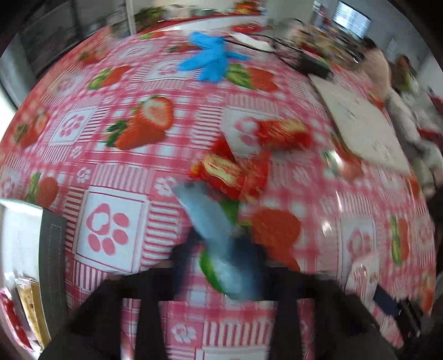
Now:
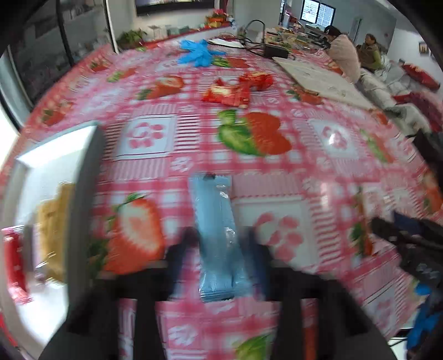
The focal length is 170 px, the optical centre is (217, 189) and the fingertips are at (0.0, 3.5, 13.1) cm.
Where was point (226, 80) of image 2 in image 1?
[240, 121]
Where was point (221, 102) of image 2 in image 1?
[219, 188]
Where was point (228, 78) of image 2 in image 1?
[243, 114]
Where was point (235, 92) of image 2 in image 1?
[243, 182]
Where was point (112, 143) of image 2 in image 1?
[72, 227]
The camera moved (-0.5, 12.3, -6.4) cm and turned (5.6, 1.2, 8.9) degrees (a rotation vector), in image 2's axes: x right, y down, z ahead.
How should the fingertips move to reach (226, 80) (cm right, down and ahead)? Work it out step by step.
In image 1: (240, 121)
Lens distortion: too large to triangulate
Depth ≈ 24.6 cm
Right of the camera ≈ 1.6 cm
Down from the camera ≈ -18.3 cm
From the fingertips = (right, down, depth) - fingertips = (1.6, -18.3, 24.6) - (0.0, 3.5, 13.1) = (1.6, -21.8, 11.5) cm
If I closed now, would that point be between the fingertips? no
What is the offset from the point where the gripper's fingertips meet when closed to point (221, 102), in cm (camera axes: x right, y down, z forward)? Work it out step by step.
In image 1: (219, 188)
Lens distortion: too large to triangulate
Depth ≈ 19.9 cm
Right of the camera ≈ 0.5 cm
Down from the camera ≈ -11.2 cm
From the fingertips = (right, down, depth) - fingertips = (0.5, -11.2, 19.9) - (0.0, 3.5, 13.1) = (0.5, -14.7, 6.8) cm
If I closed now, would that point be between the fingertips? no
